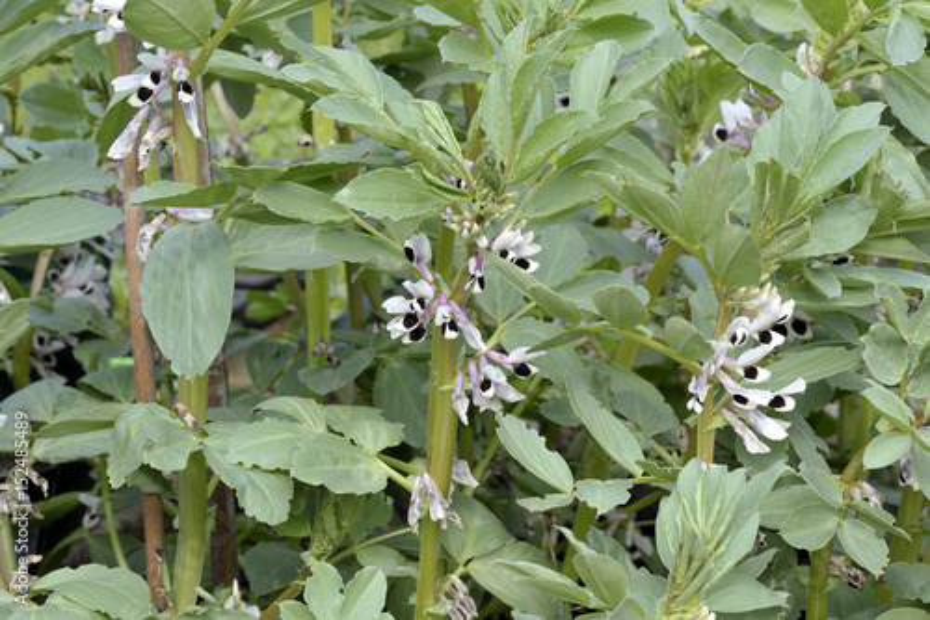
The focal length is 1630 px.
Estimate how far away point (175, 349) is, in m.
0.843
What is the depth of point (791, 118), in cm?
80.3
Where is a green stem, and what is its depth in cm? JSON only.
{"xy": [622, 360], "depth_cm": 99.0}
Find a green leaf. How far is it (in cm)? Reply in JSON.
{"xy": [188, 295], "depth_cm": 85.7}
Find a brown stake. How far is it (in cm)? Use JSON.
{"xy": [140, 336], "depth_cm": 97.8}
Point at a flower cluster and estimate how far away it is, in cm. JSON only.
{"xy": [746, 369], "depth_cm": 79.1}
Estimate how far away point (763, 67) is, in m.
0.916
